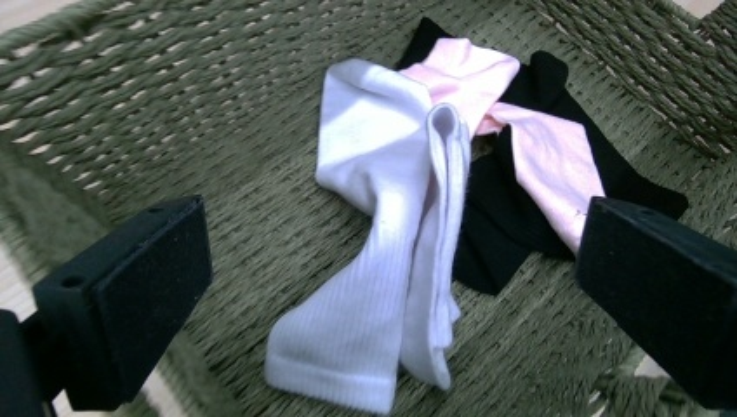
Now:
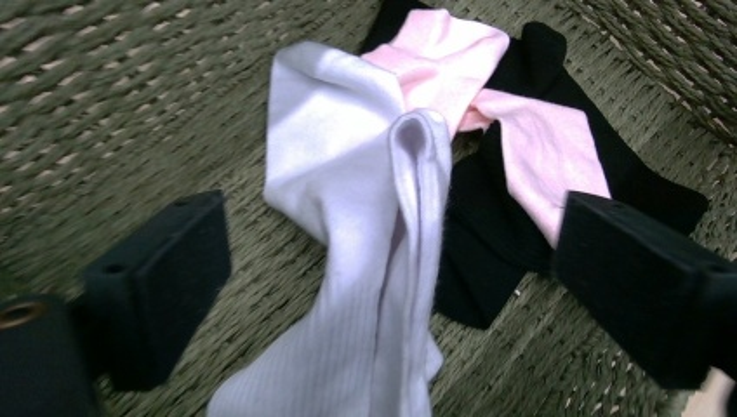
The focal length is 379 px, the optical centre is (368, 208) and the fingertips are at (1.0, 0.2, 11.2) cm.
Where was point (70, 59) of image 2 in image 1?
[191, 60]
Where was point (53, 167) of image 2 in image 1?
[157, 143]
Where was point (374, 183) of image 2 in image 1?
[410, 163]
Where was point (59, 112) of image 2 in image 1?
[173, 99]
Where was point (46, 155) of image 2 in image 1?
[156, 132]
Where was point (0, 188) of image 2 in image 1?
[122, 156]
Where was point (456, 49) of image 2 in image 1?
[475, 70]
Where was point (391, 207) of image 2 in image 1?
[424, 179]
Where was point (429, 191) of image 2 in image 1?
[456, 161]
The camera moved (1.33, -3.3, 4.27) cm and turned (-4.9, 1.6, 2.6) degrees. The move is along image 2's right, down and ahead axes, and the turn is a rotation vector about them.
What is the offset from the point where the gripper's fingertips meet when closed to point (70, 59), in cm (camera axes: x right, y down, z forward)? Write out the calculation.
Match in image 1: (191, 60)
Lens distortion: small
With the camera's turn undone = (191, 60) rotated by (4.9, -1.6, -2.6) degrees = (163, 28)
Parallax in x = 163 - 70 = 93 px
Pixels from centre = 163 - 368 = -205 px
Depth = (focal length * move right - pixels from centre * move ahead) / parallax = (379 * 1.33 - (-205) * 4.27) / 93 = (504.07 - (-875.35)) / 93 = 1379.42 / 93 = 14.8 cm
Right of the camera ~ -11.8 cm
Down from the camera ~ -5.9 cm
From the fingertips = (right, down, depth) - fingertips = (-11.8, -5.9, 14.8) - (1.0, 0.2, 11.2) = (-12.8, -6.1, 3.6) cm
Between the fingers? no
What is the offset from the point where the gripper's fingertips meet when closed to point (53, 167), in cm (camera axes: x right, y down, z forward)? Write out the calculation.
Match in image 1: (157, 143)
Lens distortion: small
With the camera's turn undone = (157, 143) rotated by (4.9, -1.6, -2.6) degrees = (135, 118)
Parallax in x = 135 - 53 = 82 px
Pixels from centre = 135 - 368 = -233 px
Depth = (focal length * move right - pixels from centre * move ahead) / parallax = (379 * 1.33 - (-233) * 4.27) / 82 = (504.07 - (-994.91)) / 82 = 1498.98 / 82 = 18.3 cm
Right of the camera ~ -15.4 cm
Down from the camera ~ -2.0 cm
From the fingertips = (right, down, depth) - fingertips = (-15.4, -2.0, 18.3) - (1.0, 0.2, 11.2) = (-16.4, -2.2, 7.1) cm
Between the fingers? no
